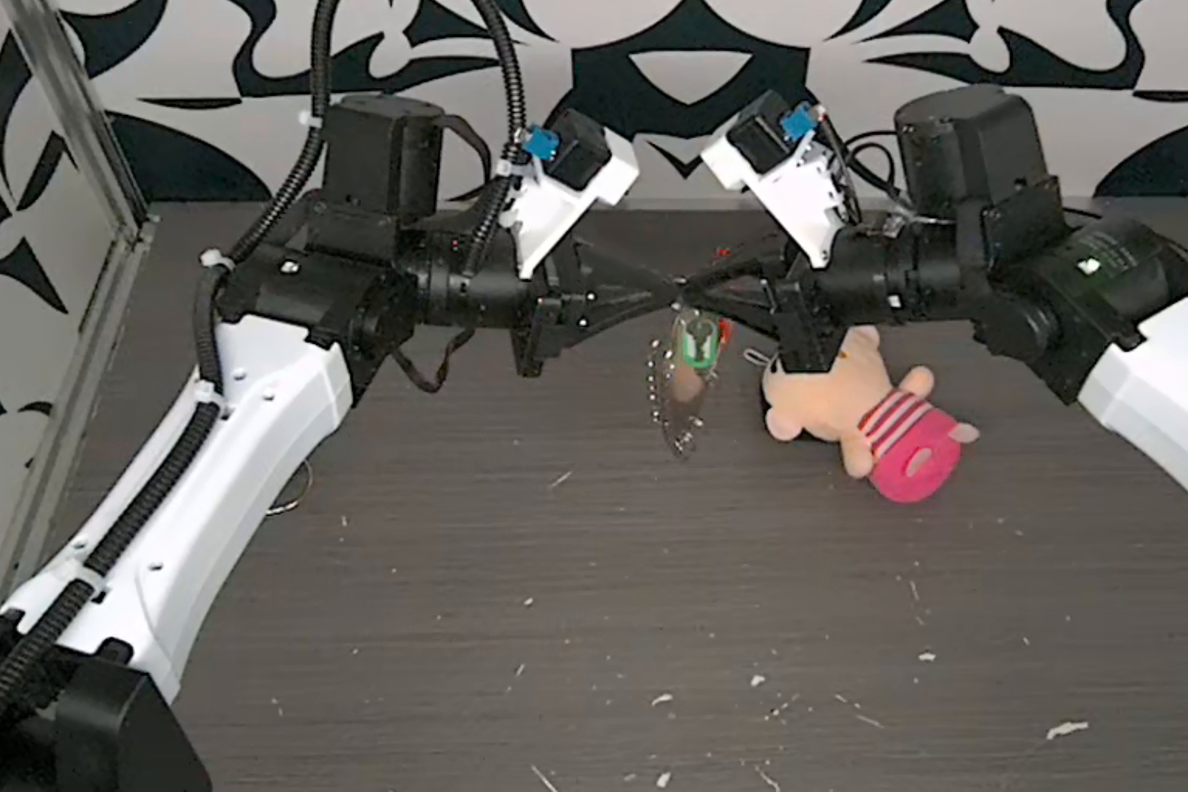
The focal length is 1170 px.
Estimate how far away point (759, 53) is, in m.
1.156
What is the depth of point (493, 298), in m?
0.672
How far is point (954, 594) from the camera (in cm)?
96.3
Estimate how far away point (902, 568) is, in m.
0.980
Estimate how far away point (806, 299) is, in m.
0.639
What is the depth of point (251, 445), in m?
0.519
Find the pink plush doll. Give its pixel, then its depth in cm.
(891, 436), 98.7 cm
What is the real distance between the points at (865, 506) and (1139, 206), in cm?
51.4
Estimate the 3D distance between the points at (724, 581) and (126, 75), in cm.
76.0
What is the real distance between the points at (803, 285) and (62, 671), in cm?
39.3
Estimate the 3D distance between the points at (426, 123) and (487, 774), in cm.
50.2
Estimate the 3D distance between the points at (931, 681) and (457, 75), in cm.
71.0
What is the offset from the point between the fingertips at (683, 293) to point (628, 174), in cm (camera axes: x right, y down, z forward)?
-3.4, -6.4, -7.9
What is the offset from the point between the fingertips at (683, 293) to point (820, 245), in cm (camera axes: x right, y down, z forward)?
7.2, -2.4, -8.0
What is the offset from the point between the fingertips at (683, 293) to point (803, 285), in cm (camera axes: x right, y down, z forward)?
6.1, -0.1, -9.2
